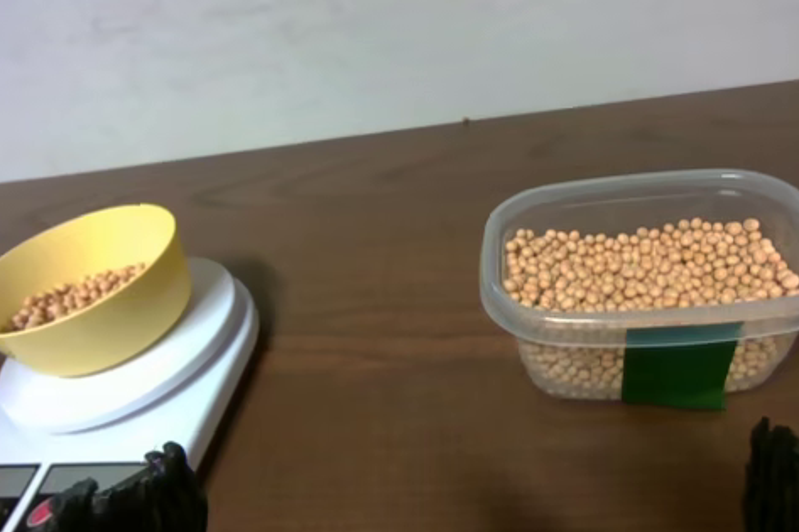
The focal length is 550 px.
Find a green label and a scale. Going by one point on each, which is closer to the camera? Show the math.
Green label: pixel (673, 374), depth ~ 24.9 cm
Scale: pixel (56, 431), depth ~ 29.0 cm
Compare the depths: 24.9 < 29.0
Closer to the camera: green label
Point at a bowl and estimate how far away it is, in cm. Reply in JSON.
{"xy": [124, 235], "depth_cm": 34.9}
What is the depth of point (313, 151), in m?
0.586
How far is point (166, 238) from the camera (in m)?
0.331
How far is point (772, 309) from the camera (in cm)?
21.7
